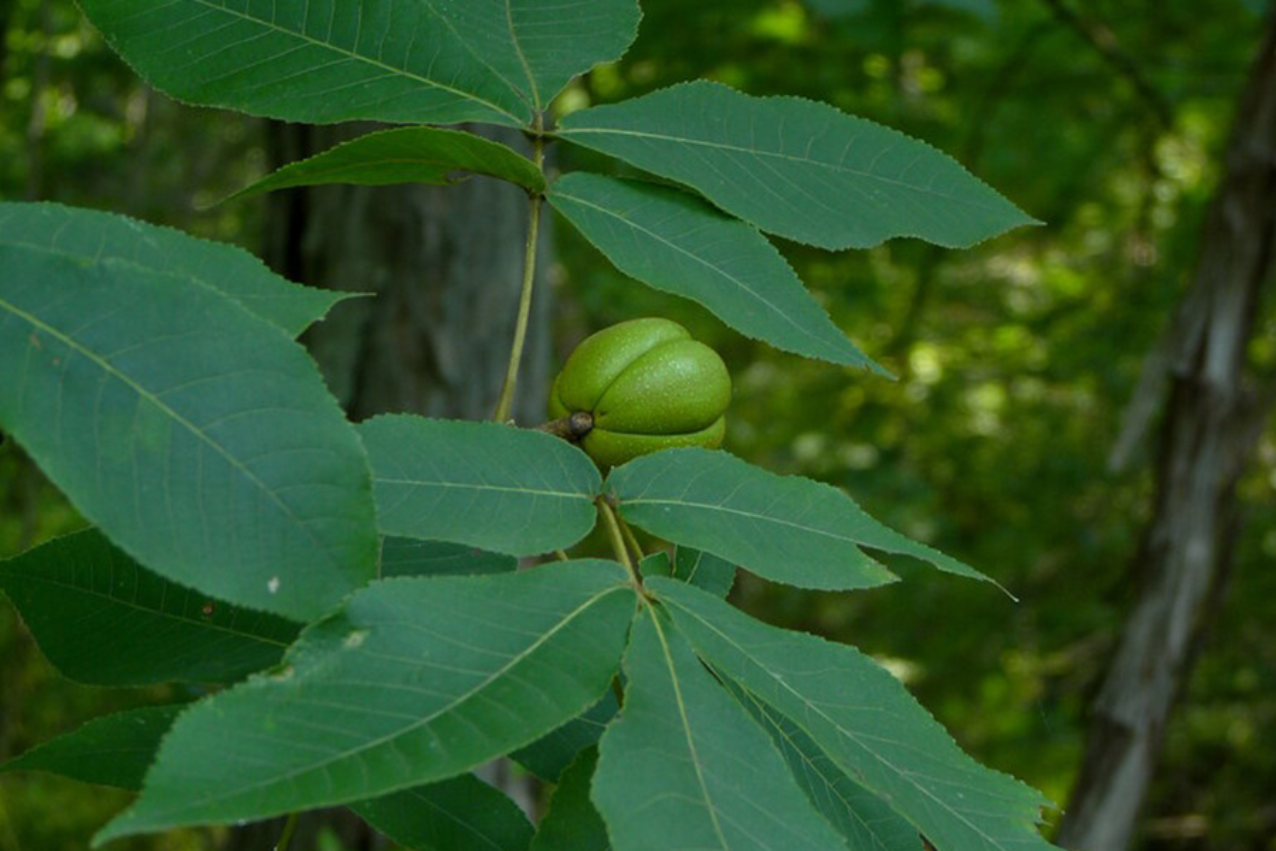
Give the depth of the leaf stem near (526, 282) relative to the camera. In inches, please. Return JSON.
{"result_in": 20}

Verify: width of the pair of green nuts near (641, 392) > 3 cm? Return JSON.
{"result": true}

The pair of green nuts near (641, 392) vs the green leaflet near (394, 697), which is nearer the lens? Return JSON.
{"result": "green leaflet"}

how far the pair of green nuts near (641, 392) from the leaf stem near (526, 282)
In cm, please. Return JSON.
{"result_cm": 4}

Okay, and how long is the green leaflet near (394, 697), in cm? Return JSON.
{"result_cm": 11}

